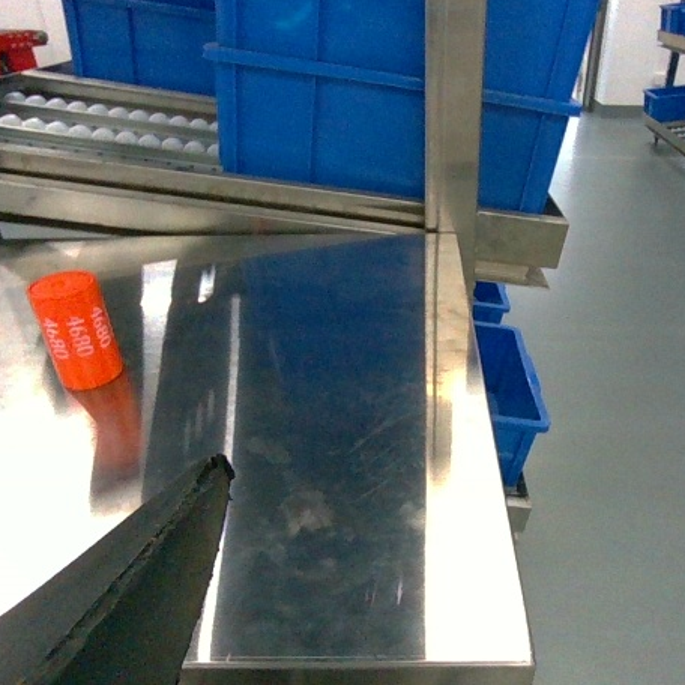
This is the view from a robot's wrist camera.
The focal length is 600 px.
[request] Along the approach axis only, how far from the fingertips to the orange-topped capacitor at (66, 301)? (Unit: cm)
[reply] roughly 31 cm
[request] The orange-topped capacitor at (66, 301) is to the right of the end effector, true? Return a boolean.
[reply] false
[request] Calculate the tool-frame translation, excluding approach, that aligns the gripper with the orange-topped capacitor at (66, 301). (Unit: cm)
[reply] left by 26 cm, down by 12 cm
